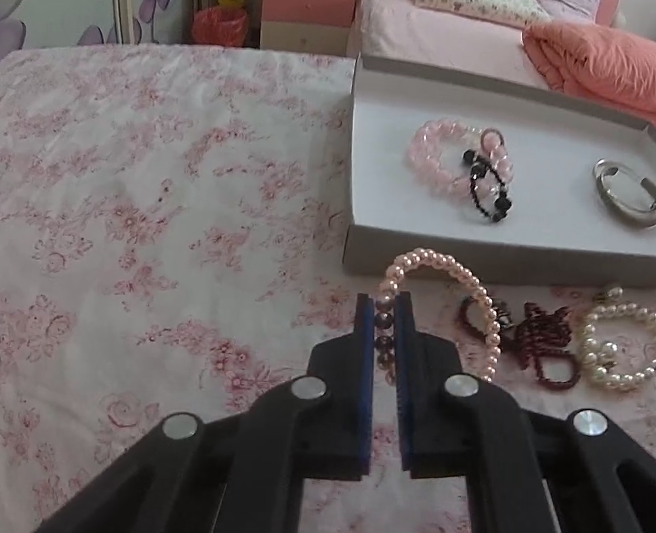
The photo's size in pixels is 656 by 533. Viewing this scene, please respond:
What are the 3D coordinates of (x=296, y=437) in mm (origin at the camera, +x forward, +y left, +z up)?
(70, 6, -31)

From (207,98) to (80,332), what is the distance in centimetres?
21.9

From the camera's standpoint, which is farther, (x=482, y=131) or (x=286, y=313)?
(x=482, y=131)

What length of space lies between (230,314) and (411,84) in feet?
0.83

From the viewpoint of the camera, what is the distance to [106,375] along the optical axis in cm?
16.6

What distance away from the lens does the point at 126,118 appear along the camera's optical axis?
0.29 metres

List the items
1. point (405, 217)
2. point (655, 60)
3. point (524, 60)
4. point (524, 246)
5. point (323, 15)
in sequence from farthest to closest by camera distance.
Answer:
1. point (323, 15)
2. point (524, 60)
3. point (655, 60)
4. point (405, 217)
5. point (524, 246)

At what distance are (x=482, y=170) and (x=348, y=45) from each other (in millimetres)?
1663

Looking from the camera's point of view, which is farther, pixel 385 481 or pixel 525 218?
pixel 525 218

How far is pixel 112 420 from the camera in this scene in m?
0.15

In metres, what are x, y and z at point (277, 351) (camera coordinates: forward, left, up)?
(0.185, 0.023, -0.038)

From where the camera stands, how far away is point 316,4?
1.60 m

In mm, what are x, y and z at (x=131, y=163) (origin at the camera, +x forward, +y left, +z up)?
(254, 135, 64)

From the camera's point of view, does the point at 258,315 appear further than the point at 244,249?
No

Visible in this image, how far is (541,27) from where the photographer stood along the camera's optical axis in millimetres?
1173

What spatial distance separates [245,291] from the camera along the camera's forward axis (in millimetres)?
204

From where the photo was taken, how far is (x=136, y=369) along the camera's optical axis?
17.0 centimetres

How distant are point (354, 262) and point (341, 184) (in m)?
0.07

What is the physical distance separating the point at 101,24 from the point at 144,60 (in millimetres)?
1113

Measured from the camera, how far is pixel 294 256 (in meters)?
0.22

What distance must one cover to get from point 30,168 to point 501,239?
33.0 cm

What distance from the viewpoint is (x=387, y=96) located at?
32.9 cm

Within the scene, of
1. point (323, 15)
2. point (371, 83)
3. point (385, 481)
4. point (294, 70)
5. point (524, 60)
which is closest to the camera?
point (385, 481)
